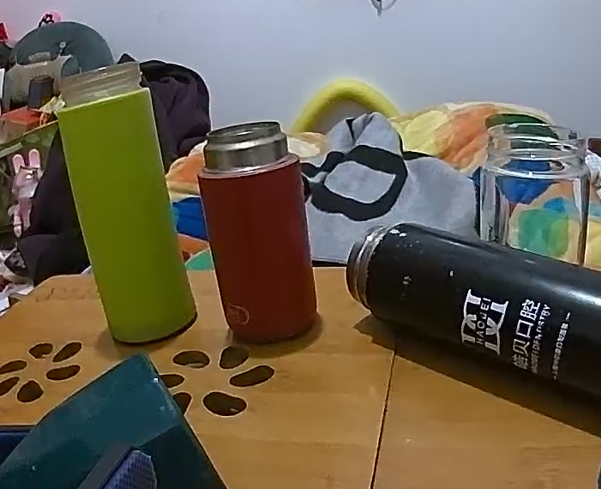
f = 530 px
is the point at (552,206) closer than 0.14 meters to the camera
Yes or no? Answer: No.
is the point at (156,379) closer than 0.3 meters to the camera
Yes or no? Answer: Yes.
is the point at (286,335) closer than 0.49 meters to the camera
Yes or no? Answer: Yes.
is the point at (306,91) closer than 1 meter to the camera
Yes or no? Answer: No.
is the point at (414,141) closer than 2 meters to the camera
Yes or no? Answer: Yes.
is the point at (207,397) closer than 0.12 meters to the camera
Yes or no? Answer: No.
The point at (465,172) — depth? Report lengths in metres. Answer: 0.909 meters.
